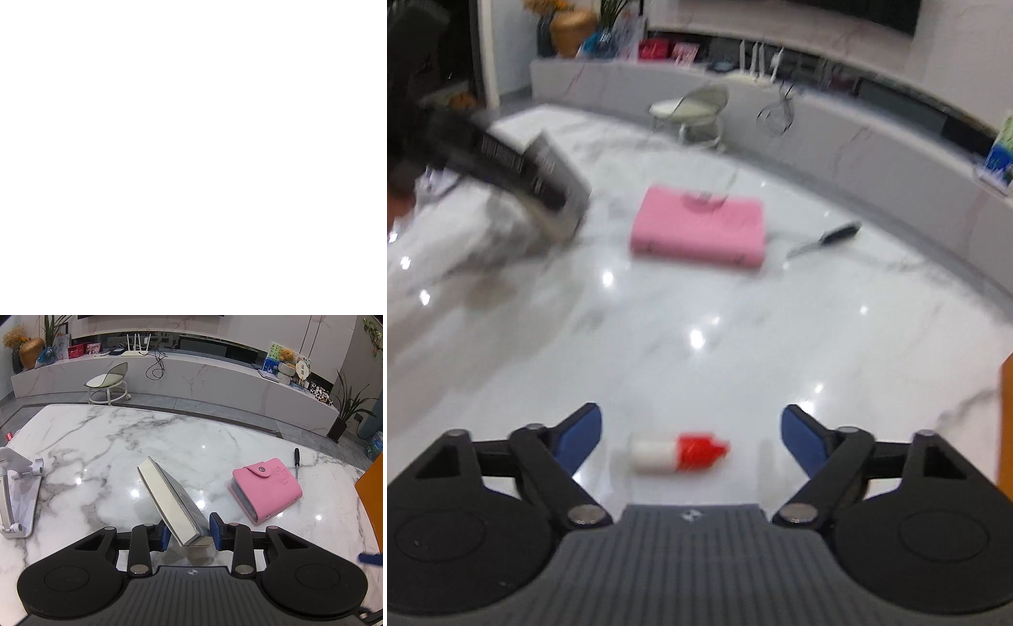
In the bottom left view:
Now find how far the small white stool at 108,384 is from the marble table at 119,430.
89 centimetres.
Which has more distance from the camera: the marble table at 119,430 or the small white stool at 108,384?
The small white stool.
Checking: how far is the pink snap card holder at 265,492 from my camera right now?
21 centimetres.
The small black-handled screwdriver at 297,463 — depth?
29 centimetres.
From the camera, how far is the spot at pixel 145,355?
105 centimetres.
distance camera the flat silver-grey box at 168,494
13 centimetres.
